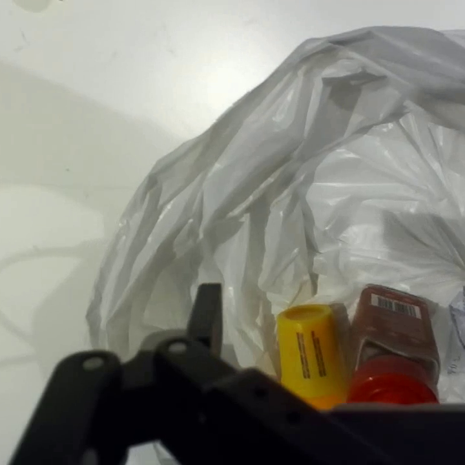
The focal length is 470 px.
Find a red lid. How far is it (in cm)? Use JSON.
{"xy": [392, 380], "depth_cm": 21.9}
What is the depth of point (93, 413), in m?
0.09
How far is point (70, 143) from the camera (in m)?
0.34
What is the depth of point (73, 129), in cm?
34.1
